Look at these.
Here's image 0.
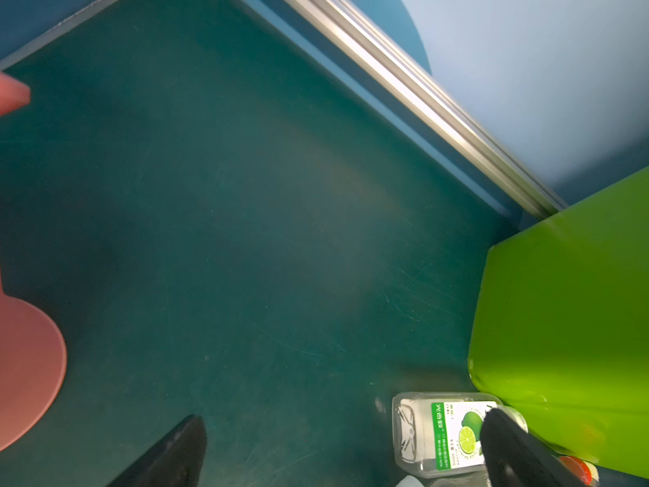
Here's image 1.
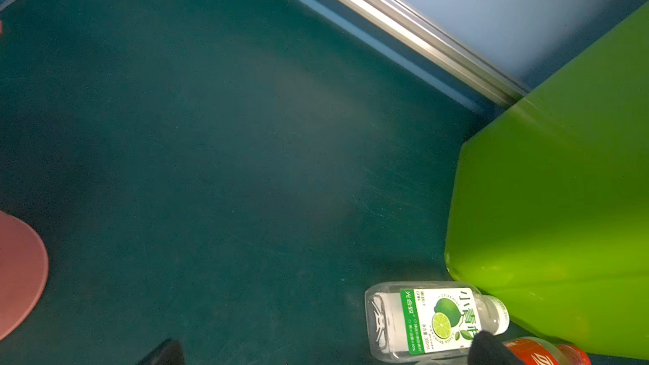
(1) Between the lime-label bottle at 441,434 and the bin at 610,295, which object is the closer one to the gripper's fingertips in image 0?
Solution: the lime-label bottle
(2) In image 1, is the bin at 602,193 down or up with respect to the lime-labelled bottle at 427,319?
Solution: up
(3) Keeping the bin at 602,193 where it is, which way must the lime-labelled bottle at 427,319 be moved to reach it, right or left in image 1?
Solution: right
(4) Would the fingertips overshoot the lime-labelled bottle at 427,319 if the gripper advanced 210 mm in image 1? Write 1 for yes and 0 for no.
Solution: 1
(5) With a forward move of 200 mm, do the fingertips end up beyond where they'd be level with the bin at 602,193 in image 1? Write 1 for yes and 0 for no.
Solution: 1
